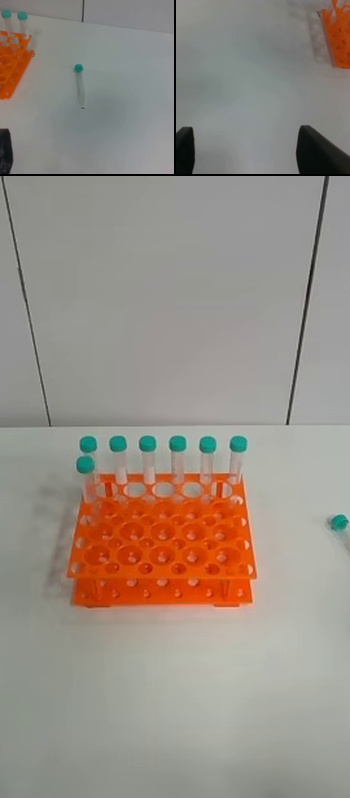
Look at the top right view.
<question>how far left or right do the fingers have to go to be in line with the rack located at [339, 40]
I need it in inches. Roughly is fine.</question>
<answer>8 to the right</answer>
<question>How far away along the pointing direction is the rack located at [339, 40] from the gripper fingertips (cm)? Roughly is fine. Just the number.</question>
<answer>36</answer>
